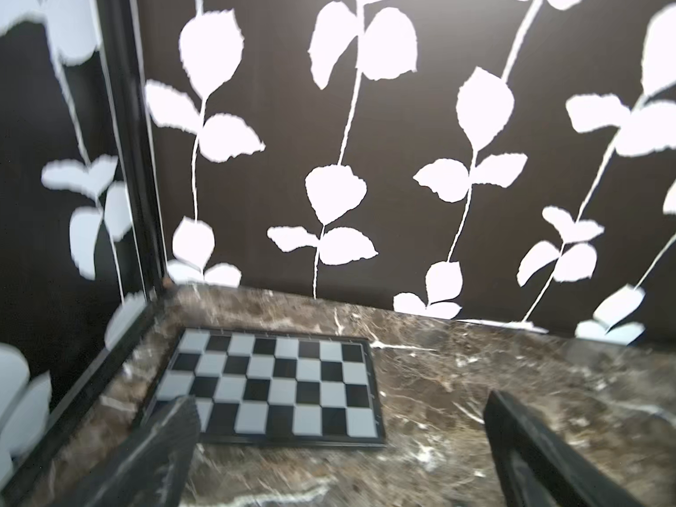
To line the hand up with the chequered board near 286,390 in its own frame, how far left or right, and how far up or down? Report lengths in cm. 6 cm to the left / 24 cm down.
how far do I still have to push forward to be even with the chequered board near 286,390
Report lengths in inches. 7 in.
